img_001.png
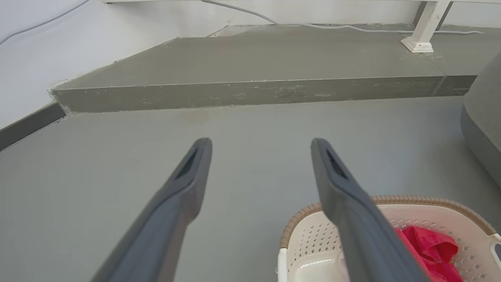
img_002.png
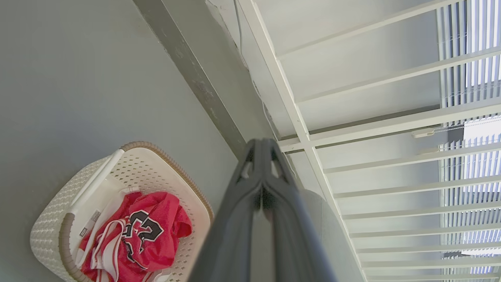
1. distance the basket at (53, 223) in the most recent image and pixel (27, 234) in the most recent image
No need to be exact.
Best guess: 96 mm.
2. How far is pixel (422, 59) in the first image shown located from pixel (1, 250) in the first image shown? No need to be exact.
Straight line: 1067 mm.
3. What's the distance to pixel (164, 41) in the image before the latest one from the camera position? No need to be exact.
It's roughly 737 mm from the lens.
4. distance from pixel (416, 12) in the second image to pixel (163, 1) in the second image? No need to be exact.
approx 685 mm
